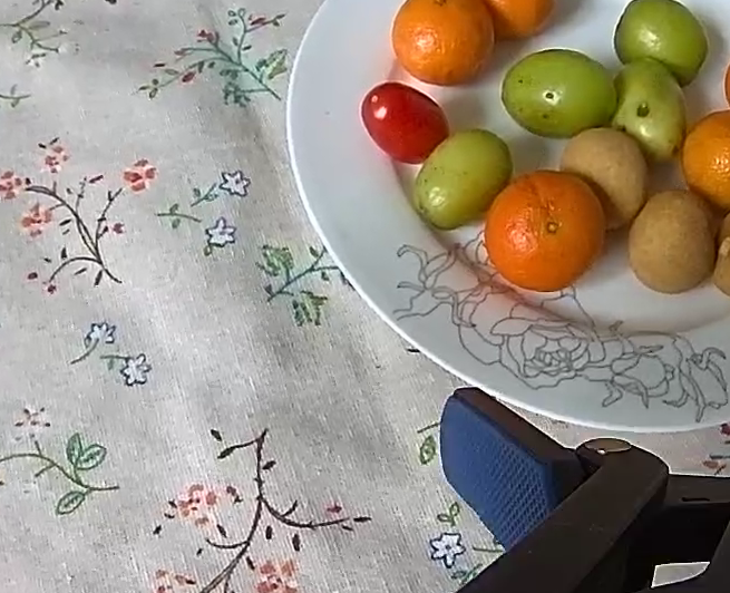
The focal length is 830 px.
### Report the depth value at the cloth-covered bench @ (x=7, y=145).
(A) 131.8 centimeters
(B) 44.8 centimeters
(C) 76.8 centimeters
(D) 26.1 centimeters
D

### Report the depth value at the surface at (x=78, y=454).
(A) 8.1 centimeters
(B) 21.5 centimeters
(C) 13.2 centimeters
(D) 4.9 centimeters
B

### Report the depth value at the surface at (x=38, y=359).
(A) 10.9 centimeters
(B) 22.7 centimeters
B

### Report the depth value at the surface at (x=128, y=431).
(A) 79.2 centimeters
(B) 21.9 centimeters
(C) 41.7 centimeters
B

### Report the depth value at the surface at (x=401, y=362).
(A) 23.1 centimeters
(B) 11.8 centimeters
A

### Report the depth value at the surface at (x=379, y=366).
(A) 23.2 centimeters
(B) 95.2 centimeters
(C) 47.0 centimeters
A

